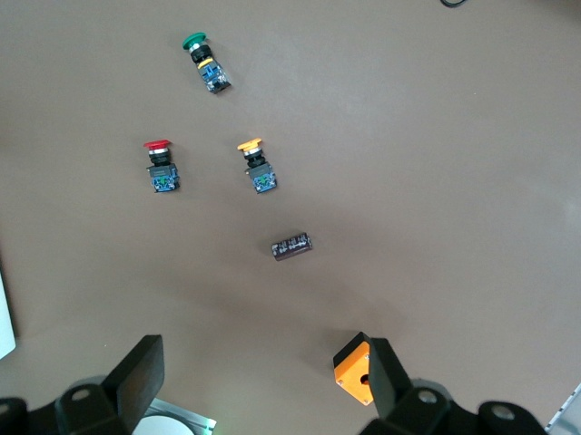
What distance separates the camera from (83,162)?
563 mm

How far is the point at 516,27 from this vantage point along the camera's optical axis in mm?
502

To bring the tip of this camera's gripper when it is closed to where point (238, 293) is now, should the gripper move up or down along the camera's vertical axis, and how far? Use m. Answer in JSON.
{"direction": "down", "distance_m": 0.069}

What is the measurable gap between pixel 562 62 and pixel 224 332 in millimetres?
684

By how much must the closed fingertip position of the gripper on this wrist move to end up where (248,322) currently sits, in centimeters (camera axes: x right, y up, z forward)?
(-6.8, -12.3, 45.8)

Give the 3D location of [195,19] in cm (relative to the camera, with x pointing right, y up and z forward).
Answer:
(-14.2, 29.3, 51.1)

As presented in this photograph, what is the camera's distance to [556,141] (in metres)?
0.54

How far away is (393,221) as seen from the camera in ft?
1.88

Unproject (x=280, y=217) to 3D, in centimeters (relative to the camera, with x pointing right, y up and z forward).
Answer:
(-1.9, 0.2, 57.6)

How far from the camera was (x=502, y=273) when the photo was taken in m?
0.59

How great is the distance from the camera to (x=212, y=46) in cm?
51.9

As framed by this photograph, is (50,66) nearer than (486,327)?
Yes

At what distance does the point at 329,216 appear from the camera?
573mm

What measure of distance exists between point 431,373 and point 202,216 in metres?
0.50

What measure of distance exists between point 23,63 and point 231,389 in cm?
64.2

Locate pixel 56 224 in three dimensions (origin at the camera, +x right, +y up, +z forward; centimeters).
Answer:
(-39.9, -0.9, 58.9)

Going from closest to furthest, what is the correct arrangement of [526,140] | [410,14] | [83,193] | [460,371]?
1. [410,14]
2. [526,140]
3. [83,193]
4. [460,371]

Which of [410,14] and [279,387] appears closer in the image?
[410,14]

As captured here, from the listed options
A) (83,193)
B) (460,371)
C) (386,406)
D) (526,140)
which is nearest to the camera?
(386,406)

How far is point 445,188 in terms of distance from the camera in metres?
0.56

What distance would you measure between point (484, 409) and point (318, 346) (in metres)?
0.56

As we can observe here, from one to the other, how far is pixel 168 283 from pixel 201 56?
1.217 ft

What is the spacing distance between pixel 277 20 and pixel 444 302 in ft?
1.73

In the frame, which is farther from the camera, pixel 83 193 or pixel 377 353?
pixel 83 193

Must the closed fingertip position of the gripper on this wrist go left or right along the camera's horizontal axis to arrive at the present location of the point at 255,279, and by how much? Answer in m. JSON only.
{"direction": "left", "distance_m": 0.053}

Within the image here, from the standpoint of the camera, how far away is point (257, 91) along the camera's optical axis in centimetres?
53.1

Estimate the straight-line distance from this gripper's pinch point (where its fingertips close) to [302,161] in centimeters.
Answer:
41.8
